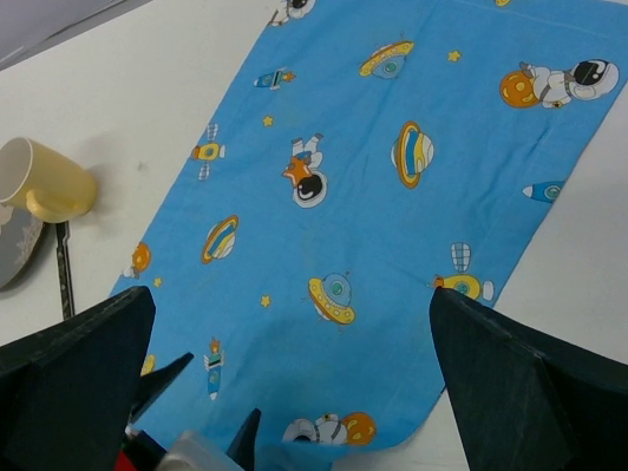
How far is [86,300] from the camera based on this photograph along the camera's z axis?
542mm

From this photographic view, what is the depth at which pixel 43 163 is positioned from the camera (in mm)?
500

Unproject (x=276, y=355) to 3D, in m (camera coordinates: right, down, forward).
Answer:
(-0.034, 0.110, 0.425)

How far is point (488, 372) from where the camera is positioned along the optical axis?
106 mm

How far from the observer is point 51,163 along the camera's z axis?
0.511 meters

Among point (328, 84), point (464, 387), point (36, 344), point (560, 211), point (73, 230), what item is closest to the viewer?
point (36, 344)

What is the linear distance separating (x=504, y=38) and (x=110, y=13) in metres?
0.567

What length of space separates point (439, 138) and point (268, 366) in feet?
0.838

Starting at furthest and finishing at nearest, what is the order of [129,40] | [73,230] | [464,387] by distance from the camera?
[129,40] > [73,230] > [464,387]

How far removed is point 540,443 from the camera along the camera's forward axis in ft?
0.277

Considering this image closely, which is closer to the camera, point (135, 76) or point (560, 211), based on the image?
point (560, 211)

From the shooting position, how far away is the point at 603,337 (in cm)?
33.3

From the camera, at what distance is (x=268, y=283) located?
44.7 cm

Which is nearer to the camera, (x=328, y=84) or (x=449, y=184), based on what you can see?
(x=449, y=184)

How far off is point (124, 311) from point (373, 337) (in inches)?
11.74

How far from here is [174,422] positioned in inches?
17.76

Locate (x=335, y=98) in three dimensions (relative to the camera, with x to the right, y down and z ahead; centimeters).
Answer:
(2.2, -13.8, 46.7)

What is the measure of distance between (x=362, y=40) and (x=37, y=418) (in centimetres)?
46.5

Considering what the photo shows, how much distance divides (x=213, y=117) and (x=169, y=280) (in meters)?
0.192

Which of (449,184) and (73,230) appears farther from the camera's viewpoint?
(73,230)

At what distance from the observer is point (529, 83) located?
395mm

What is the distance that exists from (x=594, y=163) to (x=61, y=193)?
53.1cm

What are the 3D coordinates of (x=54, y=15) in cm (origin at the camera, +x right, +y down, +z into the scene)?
(-41.1, -34.9, 70.5)
